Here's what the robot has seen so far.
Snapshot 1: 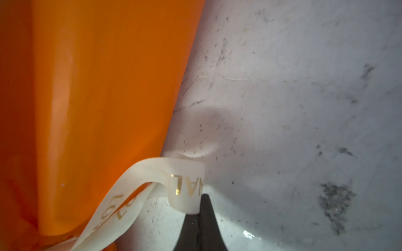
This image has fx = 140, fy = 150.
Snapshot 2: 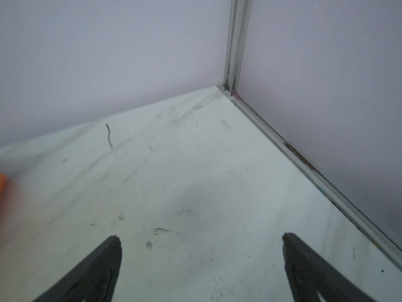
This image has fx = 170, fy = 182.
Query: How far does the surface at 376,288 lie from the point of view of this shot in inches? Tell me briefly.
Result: Looks like 7.7 inches.
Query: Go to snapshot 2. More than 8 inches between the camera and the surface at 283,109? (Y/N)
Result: Y.
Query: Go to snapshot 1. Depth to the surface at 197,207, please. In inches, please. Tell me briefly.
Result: It's roughly 3.1 inches from the lens.
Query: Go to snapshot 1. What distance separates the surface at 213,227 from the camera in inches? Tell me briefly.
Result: Roughly 2.6 inches.
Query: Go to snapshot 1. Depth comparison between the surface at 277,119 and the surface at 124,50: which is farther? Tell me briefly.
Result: The farther one is the surface at 277,119.
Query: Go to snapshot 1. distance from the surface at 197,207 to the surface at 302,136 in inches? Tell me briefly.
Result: approx 3.0 inches
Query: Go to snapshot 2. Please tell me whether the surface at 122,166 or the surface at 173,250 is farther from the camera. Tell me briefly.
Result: The surface at 122,166 is more distant.
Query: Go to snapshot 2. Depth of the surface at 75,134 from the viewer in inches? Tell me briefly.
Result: Around 13.3 inches.
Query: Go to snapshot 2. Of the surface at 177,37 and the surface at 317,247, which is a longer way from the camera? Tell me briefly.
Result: Probably the surface at 177,37.
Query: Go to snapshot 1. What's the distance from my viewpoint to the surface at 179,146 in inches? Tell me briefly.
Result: Roughly 4.8 inches from the viewpoint.
